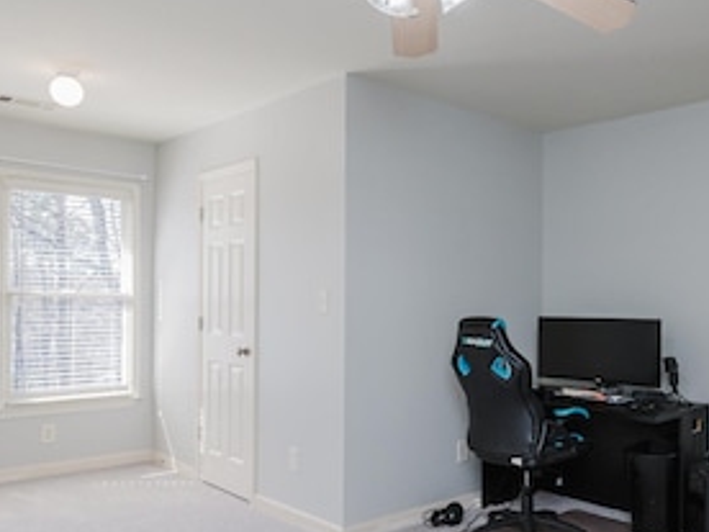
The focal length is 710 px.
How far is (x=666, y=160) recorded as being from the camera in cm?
396

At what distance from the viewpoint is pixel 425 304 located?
13.2 feet

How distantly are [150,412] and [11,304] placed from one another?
1.22 metres

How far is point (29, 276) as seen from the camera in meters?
5.41

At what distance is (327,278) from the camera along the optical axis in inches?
152

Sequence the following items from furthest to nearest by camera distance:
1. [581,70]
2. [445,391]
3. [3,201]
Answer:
[3,201] > [445,391] > [581,70]

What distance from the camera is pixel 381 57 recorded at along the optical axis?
3.57 m

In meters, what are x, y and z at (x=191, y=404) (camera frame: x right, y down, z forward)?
(-1.12, 1.01, 5.26)

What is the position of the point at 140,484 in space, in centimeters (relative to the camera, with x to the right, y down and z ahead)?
(-143, 151, 505)

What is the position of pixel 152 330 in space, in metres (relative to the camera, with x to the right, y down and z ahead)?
(-1.50, 0.53, 5.85)

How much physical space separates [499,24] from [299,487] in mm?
2567

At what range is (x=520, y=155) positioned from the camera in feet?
15.1

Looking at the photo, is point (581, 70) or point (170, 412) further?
point (170, 412)

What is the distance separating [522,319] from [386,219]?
47.8 inches

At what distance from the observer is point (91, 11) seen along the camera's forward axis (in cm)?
333

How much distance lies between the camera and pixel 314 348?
12.9 feet

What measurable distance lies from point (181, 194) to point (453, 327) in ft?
7.90

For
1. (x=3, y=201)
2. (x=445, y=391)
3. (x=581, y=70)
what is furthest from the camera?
(x=3, y=201)

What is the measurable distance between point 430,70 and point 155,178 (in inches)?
115

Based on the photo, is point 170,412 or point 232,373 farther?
point 170,412

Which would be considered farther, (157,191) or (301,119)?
(157,191)

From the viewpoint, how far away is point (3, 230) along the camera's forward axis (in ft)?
17.5

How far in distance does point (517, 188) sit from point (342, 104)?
4.43 ft
